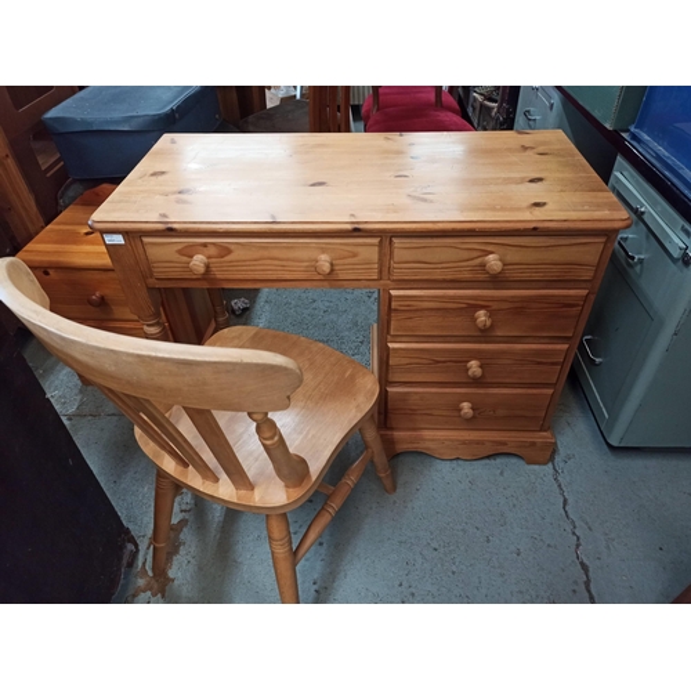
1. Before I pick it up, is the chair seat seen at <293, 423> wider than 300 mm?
yes
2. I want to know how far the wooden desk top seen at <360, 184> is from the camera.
133.4 cm
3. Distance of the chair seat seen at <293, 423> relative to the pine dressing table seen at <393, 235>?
42.8 cm
